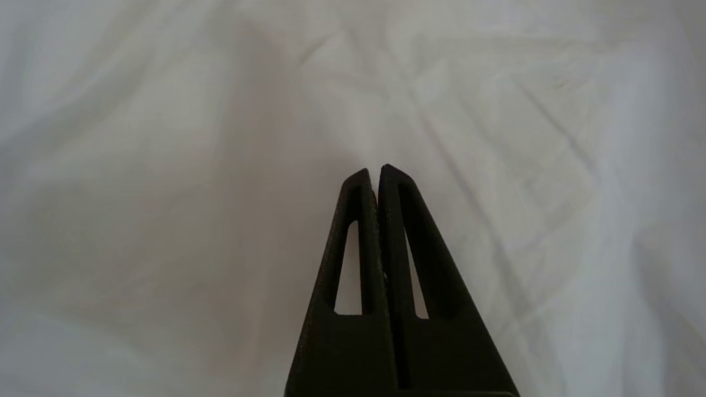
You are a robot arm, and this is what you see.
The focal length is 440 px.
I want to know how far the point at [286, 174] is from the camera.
14.8 centimetres
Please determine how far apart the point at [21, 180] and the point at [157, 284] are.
5.9 centimetres
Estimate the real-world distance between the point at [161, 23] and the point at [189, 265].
8.7 centimetres
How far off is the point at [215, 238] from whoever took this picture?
14.9 centimetres
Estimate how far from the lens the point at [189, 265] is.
14.8 centimetres
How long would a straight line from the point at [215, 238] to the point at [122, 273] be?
3.5 centimetres
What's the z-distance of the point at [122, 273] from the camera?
14.9 centimetres
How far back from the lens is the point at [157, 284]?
14.8 centimetres
